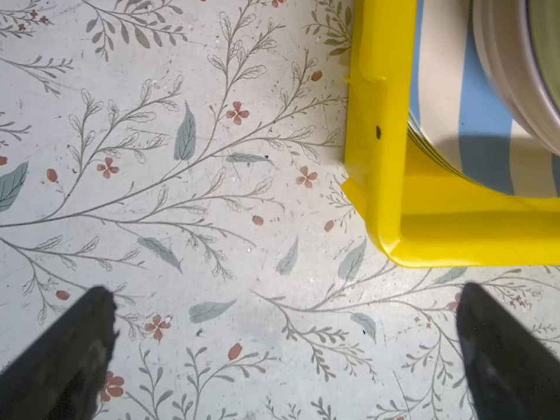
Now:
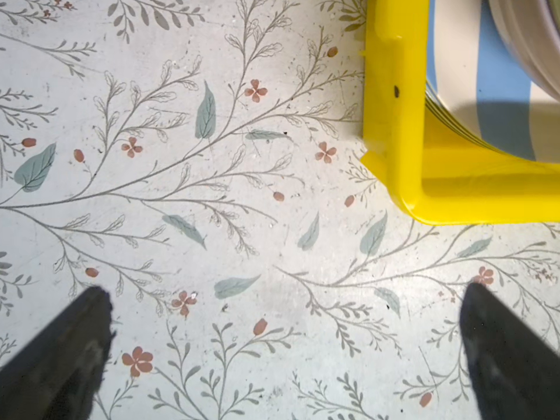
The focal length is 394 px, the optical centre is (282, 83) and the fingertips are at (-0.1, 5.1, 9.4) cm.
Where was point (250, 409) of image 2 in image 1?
out of view
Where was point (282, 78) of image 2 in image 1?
[265, 101]
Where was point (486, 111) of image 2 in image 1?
[467, 145]
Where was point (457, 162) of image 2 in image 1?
[437, 196]
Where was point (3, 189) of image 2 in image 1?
out of view
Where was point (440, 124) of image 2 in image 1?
[423, 155]
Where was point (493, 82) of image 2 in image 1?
[475, 115]
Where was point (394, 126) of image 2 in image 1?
[375, 165]
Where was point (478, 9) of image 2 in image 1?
[463, 42]
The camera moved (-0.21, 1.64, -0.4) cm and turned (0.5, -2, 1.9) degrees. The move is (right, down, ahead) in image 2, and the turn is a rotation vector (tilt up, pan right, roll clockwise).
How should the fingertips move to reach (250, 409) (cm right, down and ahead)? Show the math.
In image 1: out of view, so can't triangulate
Estimated depth ≈ 26.9 cm
Right of the camera ≈ -2.2 cm
Down from the camera ≈ 20.9 cm
Offset = (right, down, depth) − fingertips = (-2.2, 20.9, 26.9) − (-0.1, 5.1, 9.4) = (-2.1, 15.8, 17.5) cm
If I closed now, would that point be between the fingertips? no
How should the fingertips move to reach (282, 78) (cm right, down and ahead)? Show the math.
In image 1: (265, 101)
Lens distortion: small, but non-square pixels can throw off triangulation
Estimated depth ≈ 26.5 cm
Right of the camera = (x − centre x) × depth ÷ focal length = (282 − 282) × 26.5 ÷ 394 = 0.0 cm
Down from the camera = (y − centre y) × depth ÷ focal length = (78 − 83) × 26.5 ÷ 394 = -0.3 cm
Offset = (right, down, depth) − fingertips = (0.0, -0.3, 26.5) − (-0.1, 5.1, 9.4) = (0.1, -5.4, 17.1) cm
If I closed now, would that point be between the fingertips? no
